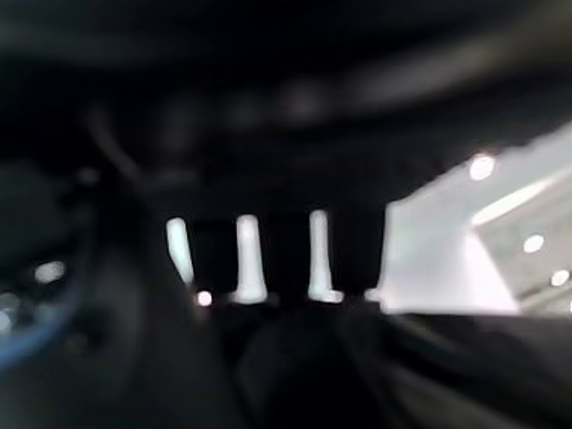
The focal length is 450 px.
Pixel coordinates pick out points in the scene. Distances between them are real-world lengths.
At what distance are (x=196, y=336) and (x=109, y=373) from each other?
1.6 cm

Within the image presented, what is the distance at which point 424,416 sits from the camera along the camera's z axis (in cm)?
8.4

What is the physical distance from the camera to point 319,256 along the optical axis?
13.0 centimetres

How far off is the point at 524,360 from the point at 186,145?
81 mm

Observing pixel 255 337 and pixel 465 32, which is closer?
pixel 465 32

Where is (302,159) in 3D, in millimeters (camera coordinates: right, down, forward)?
(3, -8, 72)

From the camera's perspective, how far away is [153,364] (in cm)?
6.3

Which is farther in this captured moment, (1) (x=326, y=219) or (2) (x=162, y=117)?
(1) (x=326, y=219)

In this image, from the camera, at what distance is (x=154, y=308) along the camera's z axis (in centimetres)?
6.5

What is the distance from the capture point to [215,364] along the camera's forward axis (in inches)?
2.95

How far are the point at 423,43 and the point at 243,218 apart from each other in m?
0.085

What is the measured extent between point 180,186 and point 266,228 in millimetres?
50

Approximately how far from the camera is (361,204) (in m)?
0.098

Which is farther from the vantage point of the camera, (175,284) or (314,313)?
(314,313)

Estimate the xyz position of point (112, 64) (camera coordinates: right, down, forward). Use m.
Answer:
(-0.021, -0.018, 0.055)

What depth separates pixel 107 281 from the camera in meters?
0.061

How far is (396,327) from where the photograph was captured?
105 mm

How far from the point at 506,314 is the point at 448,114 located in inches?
2.36

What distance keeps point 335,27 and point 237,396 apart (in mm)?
62

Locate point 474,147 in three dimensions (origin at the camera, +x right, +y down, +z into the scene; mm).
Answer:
(31, -11, 76)

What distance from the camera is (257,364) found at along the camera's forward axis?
0.317ft
